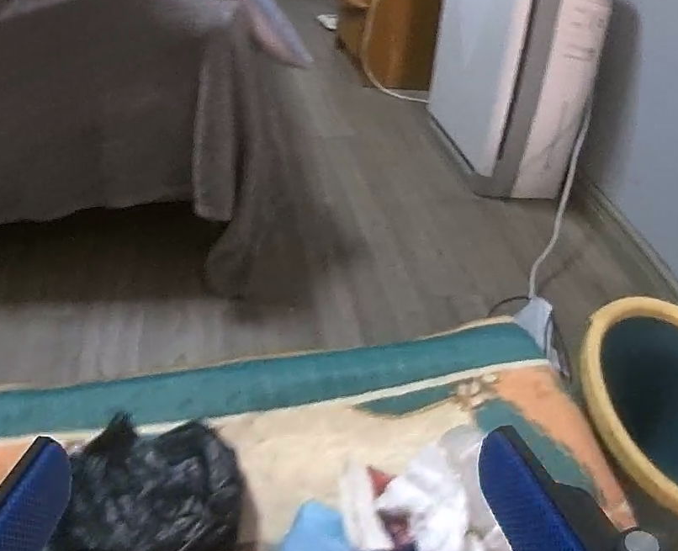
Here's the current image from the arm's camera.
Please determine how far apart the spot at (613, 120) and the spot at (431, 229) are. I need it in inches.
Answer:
20.4 in
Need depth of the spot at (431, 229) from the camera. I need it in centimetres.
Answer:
103.9 cm
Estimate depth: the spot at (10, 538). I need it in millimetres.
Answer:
71 mm
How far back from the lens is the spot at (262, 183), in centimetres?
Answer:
78.7 cm
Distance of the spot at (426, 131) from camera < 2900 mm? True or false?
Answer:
true
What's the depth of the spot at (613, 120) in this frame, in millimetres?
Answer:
1034 mm
